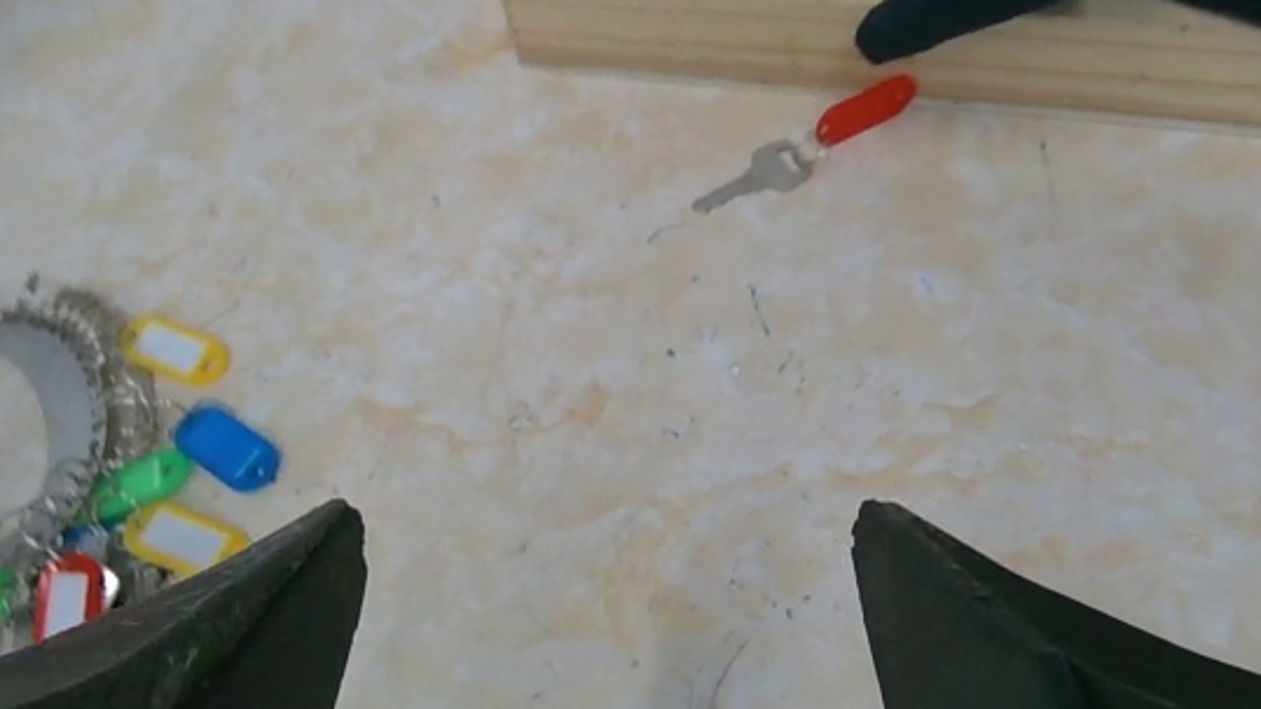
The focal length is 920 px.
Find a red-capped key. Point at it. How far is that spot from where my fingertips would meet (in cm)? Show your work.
Where the fingertips would meet: pixel (615, 516), depth ≈ 14.9 cm
Red-capped key: pixel (782, 167), depth ≈ 38.9 cm
Ahead = object depth - fingertip depth = 38.9 - 14.9 = 24.0 cm
Right of the fingertips ≈ 6.5 cm
Down from the fingertips ≈ -11.5 cm
Total distance = sqrt(ahead^2 + right^2 + down^2) = sqrt(24.0^2 + 6.5^2 + (-11.5)^2) = 27.4 cm
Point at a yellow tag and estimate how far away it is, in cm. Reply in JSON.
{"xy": [157, 342], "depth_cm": 38.2}
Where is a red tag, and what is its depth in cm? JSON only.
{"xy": [69, 588], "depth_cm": 31.7}
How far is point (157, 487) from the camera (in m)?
0.346
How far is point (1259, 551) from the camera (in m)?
0.297
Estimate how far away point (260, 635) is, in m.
0.104
